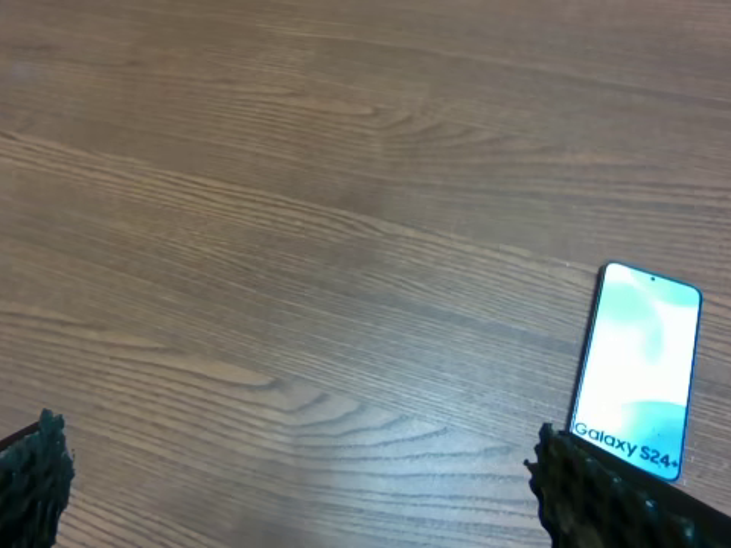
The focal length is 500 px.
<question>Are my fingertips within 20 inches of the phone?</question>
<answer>yep</answer>
